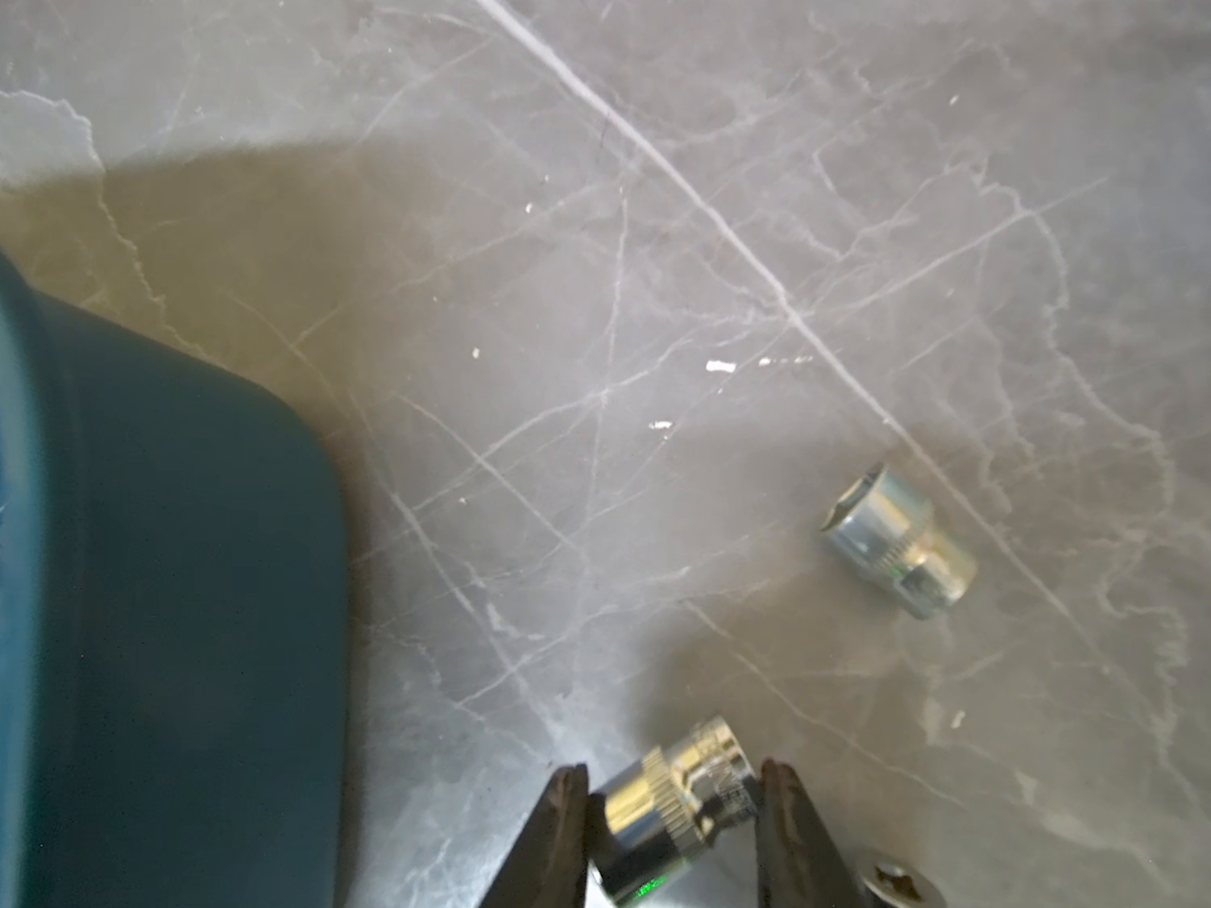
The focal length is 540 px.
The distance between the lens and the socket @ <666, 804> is 8.7 cm.
